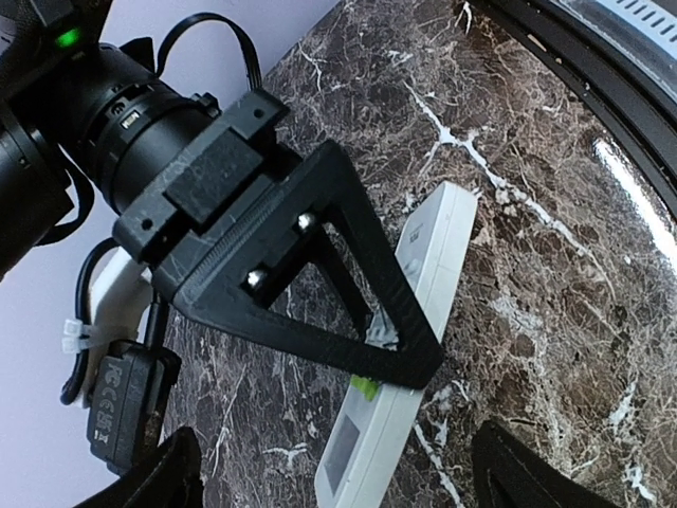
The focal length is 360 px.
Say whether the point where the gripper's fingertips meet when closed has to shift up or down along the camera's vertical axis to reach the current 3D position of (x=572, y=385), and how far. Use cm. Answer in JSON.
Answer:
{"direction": "down", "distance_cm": 2.5}

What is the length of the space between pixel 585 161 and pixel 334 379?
0.268 meters

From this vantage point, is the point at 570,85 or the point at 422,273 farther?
the point at 570,85

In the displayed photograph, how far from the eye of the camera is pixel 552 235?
0.211 metres

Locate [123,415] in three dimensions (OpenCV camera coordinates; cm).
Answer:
(-8.3, 6.4, 12.0)

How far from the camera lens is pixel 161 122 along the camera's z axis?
0.119 metres

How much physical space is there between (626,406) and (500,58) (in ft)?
0.967

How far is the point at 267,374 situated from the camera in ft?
1.233

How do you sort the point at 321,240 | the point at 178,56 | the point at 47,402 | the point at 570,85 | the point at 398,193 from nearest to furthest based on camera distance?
the point at 321,240
the point at 570,85
the point at 398,193
the point at 47,402
the point at 178,56

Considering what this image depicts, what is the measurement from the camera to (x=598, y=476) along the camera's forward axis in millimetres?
143

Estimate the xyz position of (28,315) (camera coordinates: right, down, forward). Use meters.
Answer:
(-0.521, 0.105, 0.470)

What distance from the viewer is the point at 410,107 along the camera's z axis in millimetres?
338

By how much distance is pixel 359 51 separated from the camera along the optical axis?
43.2 cm

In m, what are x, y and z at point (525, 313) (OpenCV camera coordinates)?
(0.128, 0.038, 0.212)

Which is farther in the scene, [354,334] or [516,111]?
[354,334]

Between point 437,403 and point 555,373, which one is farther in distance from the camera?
point 437,403

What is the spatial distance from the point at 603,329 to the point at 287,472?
0.303 m

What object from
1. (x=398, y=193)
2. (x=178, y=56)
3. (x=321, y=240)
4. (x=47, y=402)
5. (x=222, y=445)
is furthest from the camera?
(x=178, y=56)

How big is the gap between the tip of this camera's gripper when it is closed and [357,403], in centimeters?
3.6

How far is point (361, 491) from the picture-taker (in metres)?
0.102

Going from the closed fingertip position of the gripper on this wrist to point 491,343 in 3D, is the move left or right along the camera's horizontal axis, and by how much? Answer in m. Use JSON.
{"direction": "right", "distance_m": 0.106}

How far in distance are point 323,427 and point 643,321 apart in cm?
26.6

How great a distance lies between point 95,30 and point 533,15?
35.0 cm

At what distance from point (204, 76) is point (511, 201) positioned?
67.8 cm

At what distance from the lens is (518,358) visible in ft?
0.675

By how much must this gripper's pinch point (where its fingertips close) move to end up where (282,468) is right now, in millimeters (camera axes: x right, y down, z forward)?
(-49, 159, 227)

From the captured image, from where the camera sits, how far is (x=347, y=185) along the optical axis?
10.2 cm
